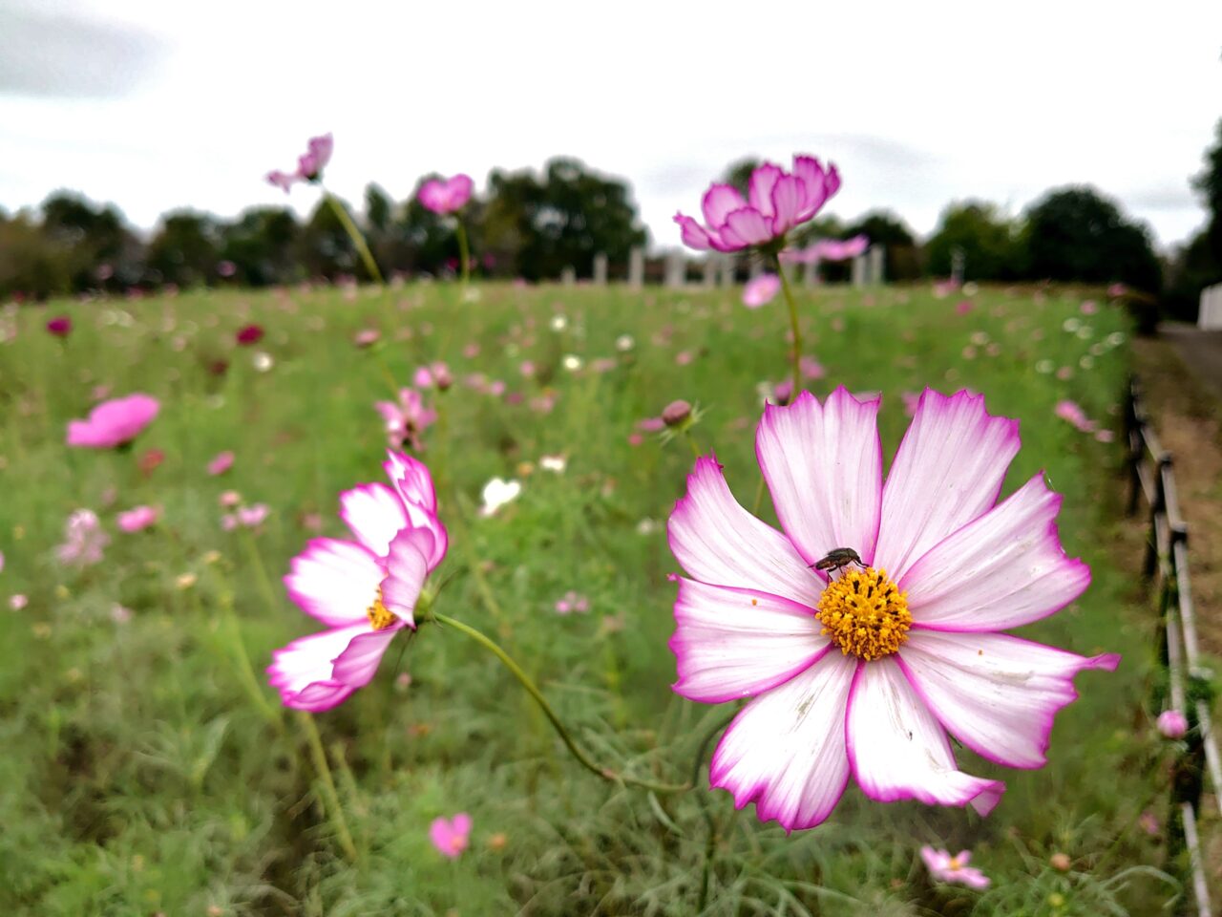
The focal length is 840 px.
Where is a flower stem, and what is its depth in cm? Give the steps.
Position in the image: (551, 711)
Opposite edges: (427, 612), (681, 791)
Size in the image = √((681 - 427)² + (791 - 612)²) = 311 px
True size ≈ 5.6 cm
Depth = focal length · true size / size in the image = 840 · 5.6 / 311 = 15.1 cm
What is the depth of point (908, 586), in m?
0.146
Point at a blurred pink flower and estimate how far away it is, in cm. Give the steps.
Position in the image: (361, 586)
Opposite edges: (297, 708), (422, 466)
Size in the image = √((422 - 297)² + (708 - 466)²) = 272 px
True size ≈ 5.8 cm
Depth = focal length · true size / size in the image = 840 · 5.8 / 272 = 17.9 cm
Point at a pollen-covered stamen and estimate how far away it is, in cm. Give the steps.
Position in the image: (864, 614)
Opposite edges: (829, 582), (899, 646)
Size in the image = √((899 - 829)² + (646 - 582)²) = 95 px
True size ≈ 1.6 cm
Depth = focal length · true size / size in the image = 840 · 1.6 / 95 = 14.1 cm
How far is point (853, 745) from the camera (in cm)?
12.8
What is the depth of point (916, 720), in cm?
13.5
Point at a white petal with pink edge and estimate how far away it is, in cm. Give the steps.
Position in the image: (996, 690)
Opposite edges: (901, 665), (1069, 702)
Size in the image = √((1069 - 901)² + (702 - 665)²) = 172 px
True size ≈ 2.6 cm
Depth = focal length · true size / size in the image = 840 · 2.6 / 172 = 12.7 cm
